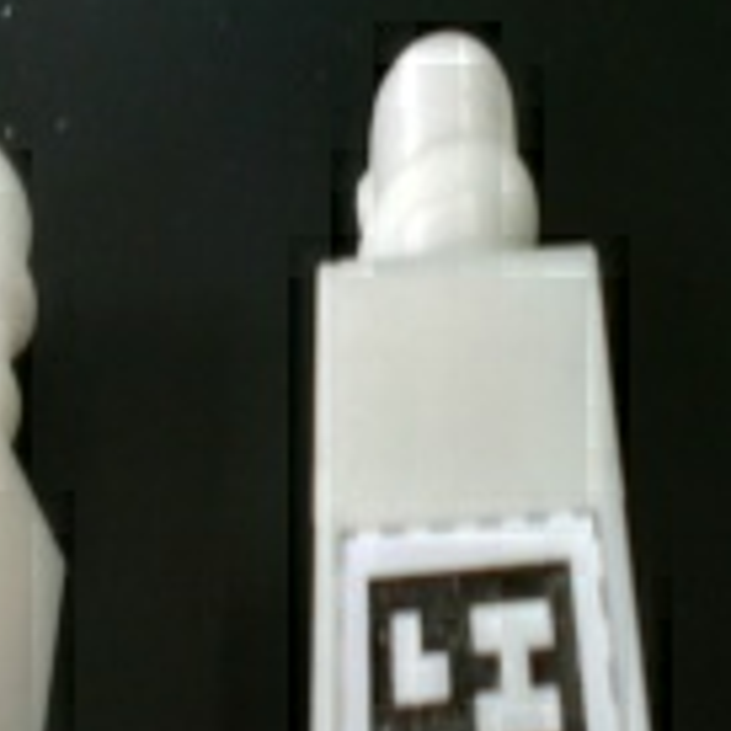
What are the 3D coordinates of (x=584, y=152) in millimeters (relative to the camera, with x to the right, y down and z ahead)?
(35, -19, 135)

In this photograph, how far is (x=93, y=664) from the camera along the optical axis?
0.114 metres

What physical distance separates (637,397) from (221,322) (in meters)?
0.063

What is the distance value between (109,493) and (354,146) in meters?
0.050

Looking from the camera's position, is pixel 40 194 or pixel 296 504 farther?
pixel 40 194

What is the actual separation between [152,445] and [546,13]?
78 mm

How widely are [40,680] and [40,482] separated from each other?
0.020m

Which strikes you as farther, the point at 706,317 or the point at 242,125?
the point at 242,125

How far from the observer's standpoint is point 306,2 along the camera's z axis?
6.02 inches

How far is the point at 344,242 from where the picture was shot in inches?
5.27

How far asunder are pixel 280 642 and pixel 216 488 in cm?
1.7

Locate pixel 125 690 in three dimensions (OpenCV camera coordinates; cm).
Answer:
(-3.1, 2.4, 11.2)

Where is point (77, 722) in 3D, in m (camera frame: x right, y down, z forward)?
(-0.037, 0.026, 0.112)

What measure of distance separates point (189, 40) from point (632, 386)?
84 millimetres

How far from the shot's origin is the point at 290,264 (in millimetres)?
133

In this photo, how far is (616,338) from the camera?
12.3 cm

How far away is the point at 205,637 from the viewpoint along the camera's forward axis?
0.373 feet

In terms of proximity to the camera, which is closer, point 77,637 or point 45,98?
point 77,637

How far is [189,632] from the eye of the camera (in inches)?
4.49

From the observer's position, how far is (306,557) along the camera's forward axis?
116 mm

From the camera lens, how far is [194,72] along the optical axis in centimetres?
15.0
